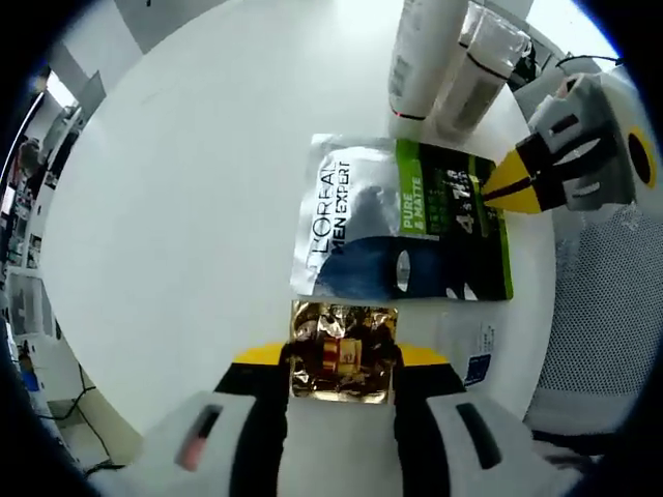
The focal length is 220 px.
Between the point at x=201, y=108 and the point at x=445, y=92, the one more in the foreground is the point at x=445, y=92.
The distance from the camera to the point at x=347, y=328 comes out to 121 millimetres.
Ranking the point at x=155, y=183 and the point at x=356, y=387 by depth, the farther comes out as the point at x=155, y=183.
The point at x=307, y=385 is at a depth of 114 millimetres.
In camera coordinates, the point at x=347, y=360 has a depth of 117 millimetres.
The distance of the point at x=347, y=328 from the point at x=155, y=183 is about 216 millimetres.
